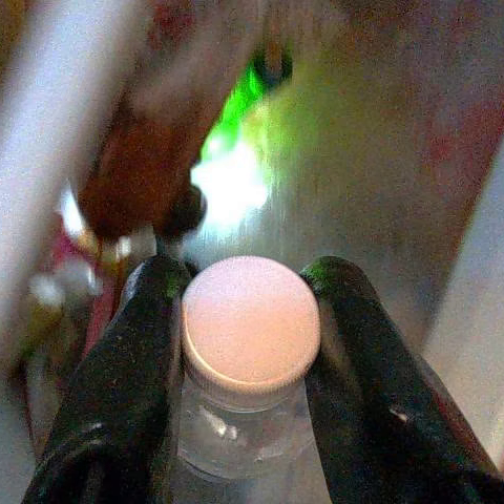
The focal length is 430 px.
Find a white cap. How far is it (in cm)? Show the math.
Location: (250, 312)
Edges: (251, 256), (251, 407)
Size in the image = 407 − 256 = 151 px
Real size ≈ 3.0 cm
Depth = focal length × real size / size in the image = 430 × 3.0 / 151 = 8.5 cm
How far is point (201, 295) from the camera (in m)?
0.085
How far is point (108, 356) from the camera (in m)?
0.065
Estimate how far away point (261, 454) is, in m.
0.108
